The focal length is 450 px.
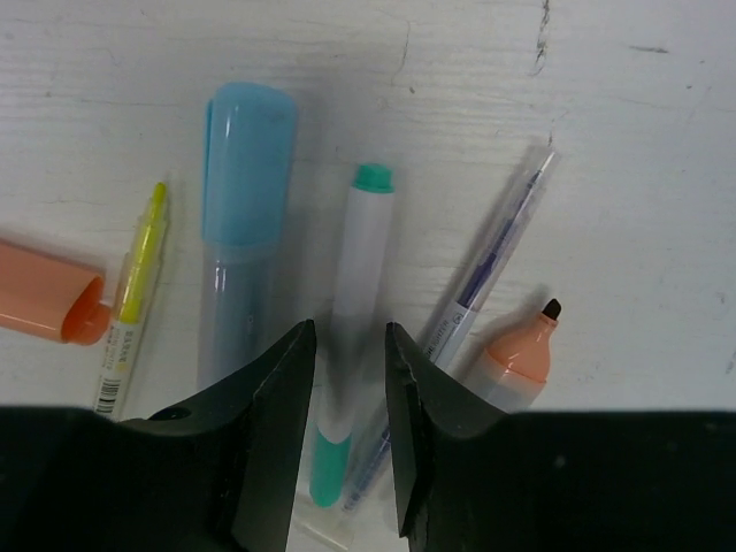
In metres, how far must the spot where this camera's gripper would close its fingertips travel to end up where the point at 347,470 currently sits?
0.060

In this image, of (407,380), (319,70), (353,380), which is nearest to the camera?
(407,380)

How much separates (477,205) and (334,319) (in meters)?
0.058

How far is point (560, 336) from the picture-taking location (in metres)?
0.157

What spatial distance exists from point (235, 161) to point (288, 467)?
0.077 metres

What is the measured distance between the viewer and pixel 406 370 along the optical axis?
101mm

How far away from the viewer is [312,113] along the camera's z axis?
0.426 ft

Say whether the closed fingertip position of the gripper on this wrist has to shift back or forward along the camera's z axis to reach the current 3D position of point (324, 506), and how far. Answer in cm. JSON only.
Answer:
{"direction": "forward", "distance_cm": 2.1}

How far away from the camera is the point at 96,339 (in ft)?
0.462

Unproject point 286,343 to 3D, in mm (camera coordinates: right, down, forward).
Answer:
(-22, 16, 120)

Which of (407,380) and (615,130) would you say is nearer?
(407,380)

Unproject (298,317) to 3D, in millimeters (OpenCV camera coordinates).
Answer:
(-23, 12, 150)

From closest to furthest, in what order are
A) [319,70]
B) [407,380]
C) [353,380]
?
[407,380] < [319,70] < [353,380]

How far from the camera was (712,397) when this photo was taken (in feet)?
0.554

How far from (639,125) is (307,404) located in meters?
0.131

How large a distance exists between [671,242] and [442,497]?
132mm

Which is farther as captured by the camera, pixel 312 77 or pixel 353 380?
pixel 353 380

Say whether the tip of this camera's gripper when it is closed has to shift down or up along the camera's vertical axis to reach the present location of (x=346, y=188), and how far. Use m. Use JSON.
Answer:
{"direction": "up", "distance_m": 0.045}

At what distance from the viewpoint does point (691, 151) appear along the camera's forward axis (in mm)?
138

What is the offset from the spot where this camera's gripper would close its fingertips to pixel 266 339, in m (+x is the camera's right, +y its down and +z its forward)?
(-0.027, 0.002, -0.001)

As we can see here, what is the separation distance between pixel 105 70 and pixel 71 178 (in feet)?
0.109

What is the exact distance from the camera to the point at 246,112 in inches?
4.47

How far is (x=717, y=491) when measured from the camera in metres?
0.031

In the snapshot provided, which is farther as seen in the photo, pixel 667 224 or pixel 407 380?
pixel 667 224

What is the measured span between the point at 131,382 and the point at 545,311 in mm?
144

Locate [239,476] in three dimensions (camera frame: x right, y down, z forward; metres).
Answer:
(-0.019, 0.028, 0.066)

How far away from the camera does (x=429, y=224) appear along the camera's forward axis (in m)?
0.142
